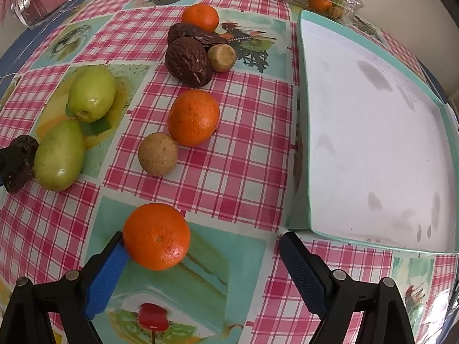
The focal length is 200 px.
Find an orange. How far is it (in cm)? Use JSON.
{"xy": [156, 237], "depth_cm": 9.0}
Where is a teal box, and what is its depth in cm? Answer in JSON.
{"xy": [305, 125], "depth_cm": 10.9}
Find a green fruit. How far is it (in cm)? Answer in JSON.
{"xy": [59, 155], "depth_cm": 10.3}
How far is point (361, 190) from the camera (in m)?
0.12
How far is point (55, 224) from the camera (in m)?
0.12
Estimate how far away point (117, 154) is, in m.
0.14
